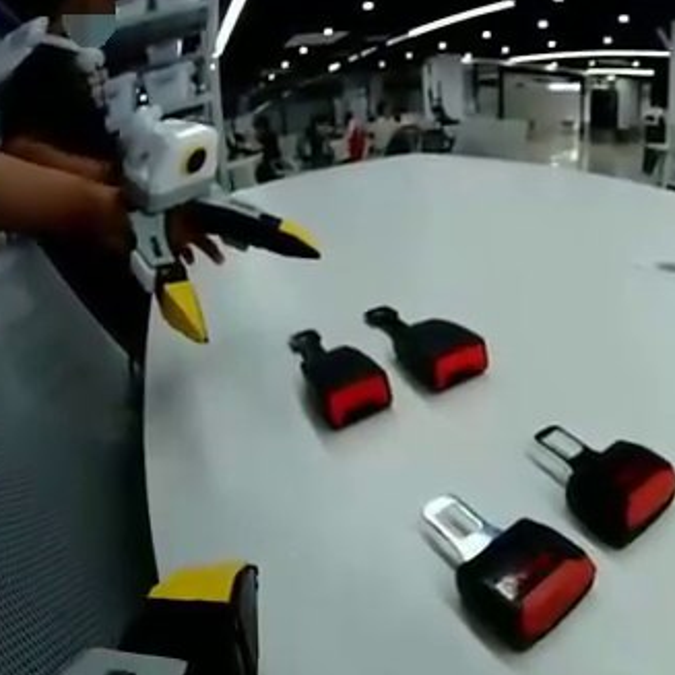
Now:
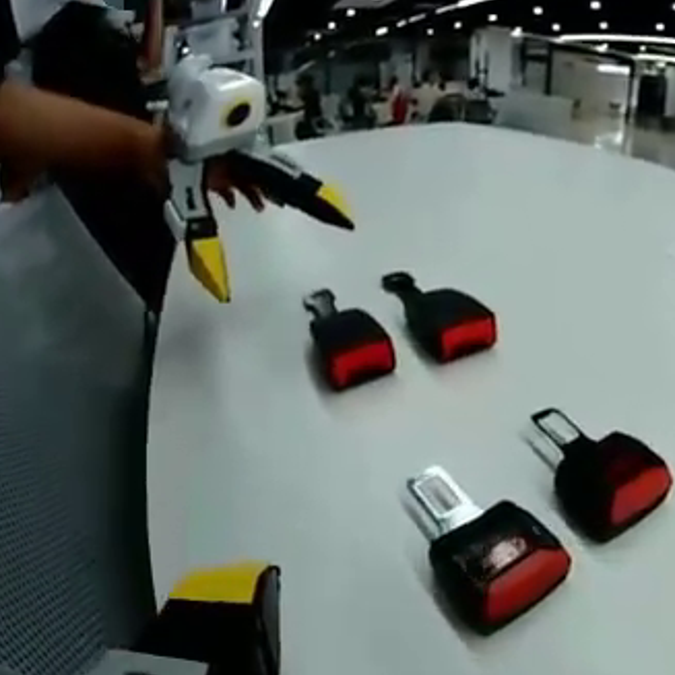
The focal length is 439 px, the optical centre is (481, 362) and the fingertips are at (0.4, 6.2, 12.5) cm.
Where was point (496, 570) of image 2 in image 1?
[527, 586]
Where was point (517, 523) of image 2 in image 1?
[540, 539]
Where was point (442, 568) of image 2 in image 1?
[471, 592]
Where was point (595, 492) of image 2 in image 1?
[608, 501]
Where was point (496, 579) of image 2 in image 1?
[527, 595]
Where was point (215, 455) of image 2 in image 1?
[219, 502]
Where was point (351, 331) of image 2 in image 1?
[343, 369]
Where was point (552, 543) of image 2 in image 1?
[577, 554]
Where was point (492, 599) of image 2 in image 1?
[526, 615]
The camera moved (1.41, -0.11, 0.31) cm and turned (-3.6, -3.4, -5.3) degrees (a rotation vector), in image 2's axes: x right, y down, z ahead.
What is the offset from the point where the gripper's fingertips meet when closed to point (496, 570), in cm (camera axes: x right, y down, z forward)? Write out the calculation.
Same point in image 1: (527, 586)
Lens distortion: large, but it has little effect on this depth
With the camera's turn undone = (527, 586) rotated by (3.6, 3.4, 5.3) degrees = (533, 558)
Disparity in x = 533 − 496 = 37 px
Pixels from centre = 533 − 481 = 52 px
Depth = (focal length × move right − pixels from centre × move ahead) ÷ disparity = (439 × 1.41 − 52 × 0.31) ÷ 37 = (618.99 − 16.12) ÷ 37 = 602.87 ÷ 37 = 16.3 cm
Right of the camera ≈ 0.6 cm
Down from the camera ≈ 8.4 cm
Offset = (right, down, depth) − fingertips = (0.6, 8.4, 16.3) − (0.4, 6.2, 12.5) = (0.2, 2.2, 3.8) cm
Is that point where the fingertips would close? no
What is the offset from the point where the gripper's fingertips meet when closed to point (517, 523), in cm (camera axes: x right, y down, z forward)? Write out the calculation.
Same point in image 1: (540, 539)
Lens distortion: small
With the camera's turn undone = (540, 539) rotated by (3.6, 3.4, 5.3) degrees = (550, 515)
Disparity in x = 550 − 517 = 33 px
Pixels from centre = 550 − 481 = 69 px
Depth = (focal length × move right − pixels from centre × move ahead) ÷ disparity = (439 × 1.41 − 69 × 0.31) ÷ 33 = (618.99 − 21.39) ÷ 33 = 597.6 ÷ 33 = 18.1 cm
Right of the camera ≈ 1.5 cm
Down from the camera ≈ 7.0 cm
Offset = (right, down, depth) − fingertips = (1.5, 7.0, 18.1) − (0.4, 6.2, 12.5) = (1.1, 0.8, 5.6) cm
Is that point where the fingertips would close? no
